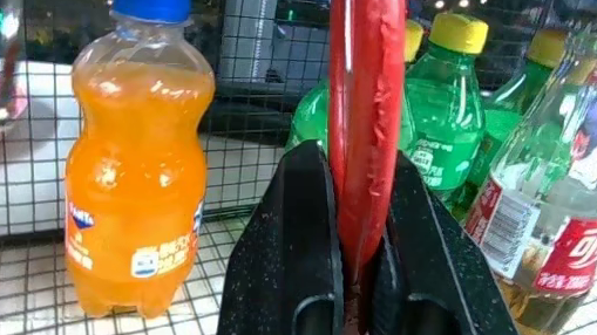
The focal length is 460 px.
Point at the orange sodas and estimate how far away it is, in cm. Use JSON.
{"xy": [138, 145], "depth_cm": 20.7}
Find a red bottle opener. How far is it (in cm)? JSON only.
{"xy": [365, 63], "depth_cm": 5.7}
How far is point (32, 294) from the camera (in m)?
0.245
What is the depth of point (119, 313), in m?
0.244
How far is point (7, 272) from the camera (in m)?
0.255
